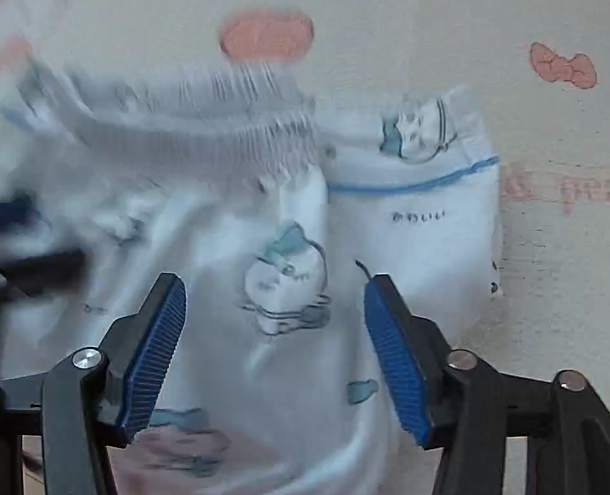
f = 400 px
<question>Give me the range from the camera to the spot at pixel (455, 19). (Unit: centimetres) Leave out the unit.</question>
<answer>21.5</answer>
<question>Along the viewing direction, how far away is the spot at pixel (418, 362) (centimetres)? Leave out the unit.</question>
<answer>8.5</answer>
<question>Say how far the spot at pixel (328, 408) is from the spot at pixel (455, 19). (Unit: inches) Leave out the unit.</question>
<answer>9.3</answer>
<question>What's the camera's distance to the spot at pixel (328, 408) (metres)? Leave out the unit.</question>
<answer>0.138</answer>
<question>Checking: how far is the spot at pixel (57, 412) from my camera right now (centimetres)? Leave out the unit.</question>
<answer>6.1</answer>
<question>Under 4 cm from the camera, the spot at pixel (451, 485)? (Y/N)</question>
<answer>N</answer>
